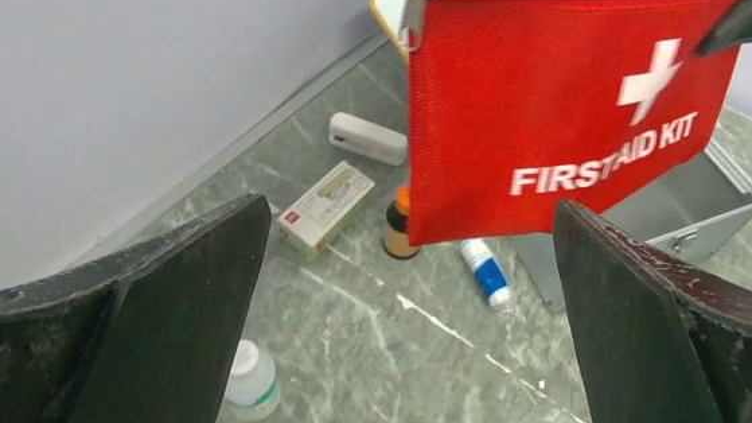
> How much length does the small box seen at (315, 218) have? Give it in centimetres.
Around 11.4cm.
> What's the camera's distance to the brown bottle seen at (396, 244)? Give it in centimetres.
Around 58.6cm.
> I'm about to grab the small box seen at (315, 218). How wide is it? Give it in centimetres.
Around 5.8cm.
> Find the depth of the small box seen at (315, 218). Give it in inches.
Around 23.2in.
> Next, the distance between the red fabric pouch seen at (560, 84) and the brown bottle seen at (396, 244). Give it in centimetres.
Around 42.5cm.
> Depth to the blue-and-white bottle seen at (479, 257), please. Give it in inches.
Around 23.3in.
